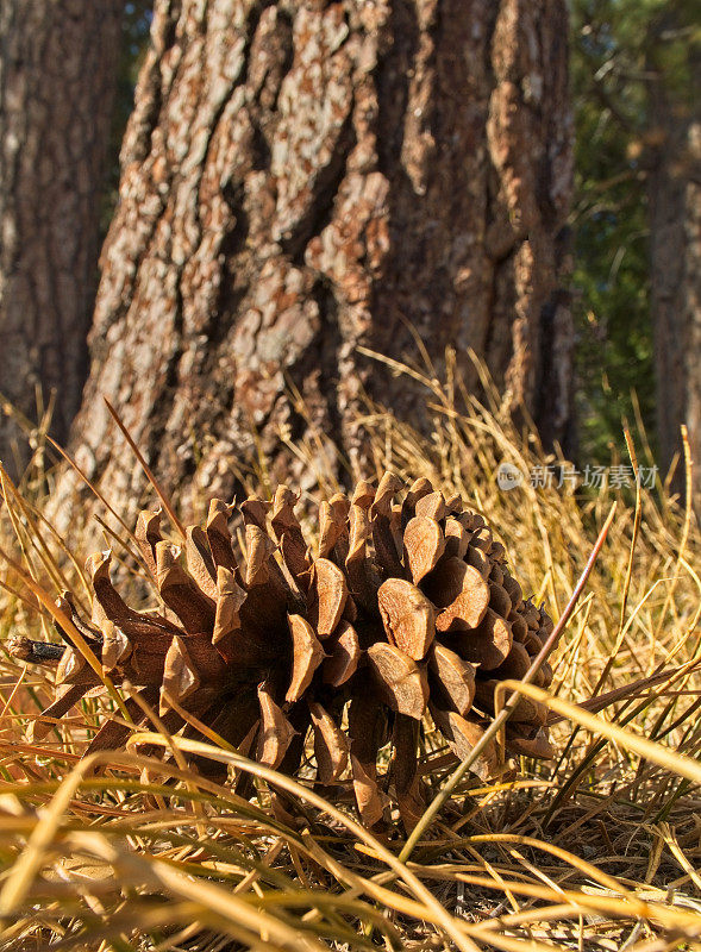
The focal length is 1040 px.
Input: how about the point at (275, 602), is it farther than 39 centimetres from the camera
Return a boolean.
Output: false
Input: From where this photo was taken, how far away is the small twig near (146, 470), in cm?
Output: 26.1 centimetres
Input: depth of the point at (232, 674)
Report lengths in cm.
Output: 23.1 centimetres
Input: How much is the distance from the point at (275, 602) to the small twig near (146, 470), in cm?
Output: 5.4 centimetres
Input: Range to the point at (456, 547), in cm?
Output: 22.6 centimetres
